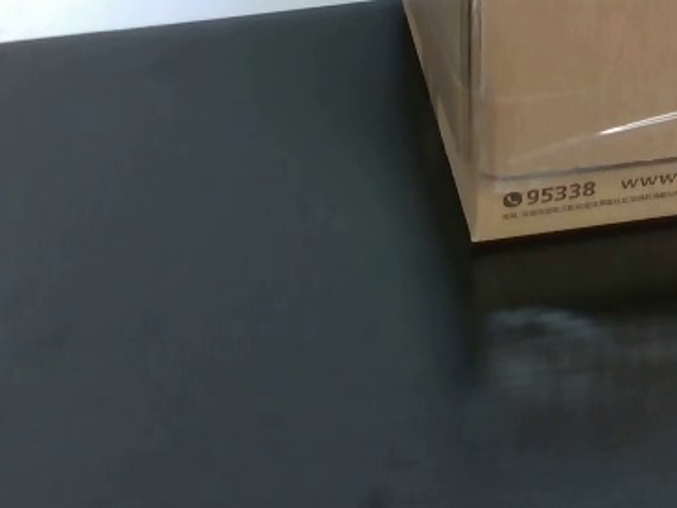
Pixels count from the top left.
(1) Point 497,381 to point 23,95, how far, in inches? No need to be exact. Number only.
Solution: 13
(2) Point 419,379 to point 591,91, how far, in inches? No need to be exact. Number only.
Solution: 5
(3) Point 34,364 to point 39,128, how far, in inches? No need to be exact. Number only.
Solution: 7
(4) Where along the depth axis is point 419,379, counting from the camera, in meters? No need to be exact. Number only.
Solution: 0.44
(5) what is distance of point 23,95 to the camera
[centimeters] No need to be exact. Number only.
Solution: 61
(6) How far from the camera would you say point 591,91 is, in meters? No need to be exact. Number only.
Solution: 0.44
